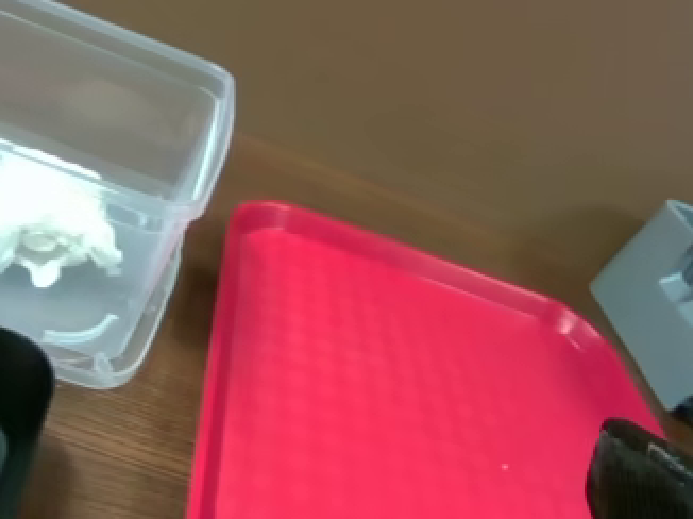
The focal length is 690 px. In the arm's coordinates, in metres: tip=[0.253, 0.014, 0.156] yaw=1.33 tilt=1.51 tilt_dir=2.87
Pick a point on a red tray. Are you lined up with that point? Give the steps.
Red tray: at (413, 392)
Going straight down, the gripper lands: below the picture
Offset right in the picture ≈ 0.162 m
Offset up in the picture ≈ 0.227 m
Picture right, in the arm's axes = (cos(yaw), sin(yaw)) = (cos(1.33), sin(1.33)) = (0.238, 0.971)
Picture up, in the arm's axes = (-sin(yaw), cos(yaw)) = (-0.971, 0.238)
Move = offset right * picture right + offset up * picture up = 0.162 * (0.238, 0.971) + 0.227 * (-0.971, 0.238) = (-0.182, 0.211) m
Target = tip + move = (0.253, 0.014) + (-0.182, 0.211) = (0.071, 0.225) m
Distance to move = sqrt((-0.182)^2 + 0.211^2) = 0.279 m
Lined up (within 0.02 m)? 0.279 >= 0.02, so no
